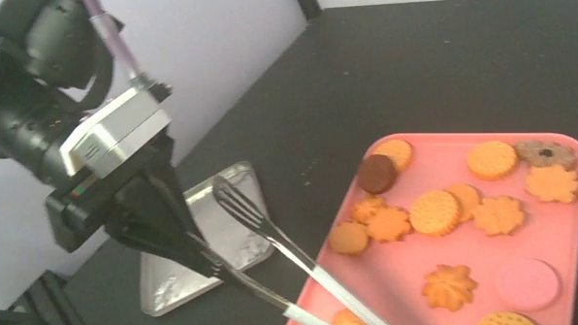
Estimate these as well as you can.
Q1. A person stands across from the camera looking straight at it. To that person, is the dark brown cookie at (375, 171) on the right or left side of the orange cookie at (493, 156)?
A1. right

Q2. Is it untrue that the dark brown cookie at (375, 171) is not right of the pale pink cookie at (527, 284)?
A2. no

Q3. Swinging the camera to the left, is the orange cookie at (493, 156) lost from view earlier or later than the middle of the current shot?
A3. earlier

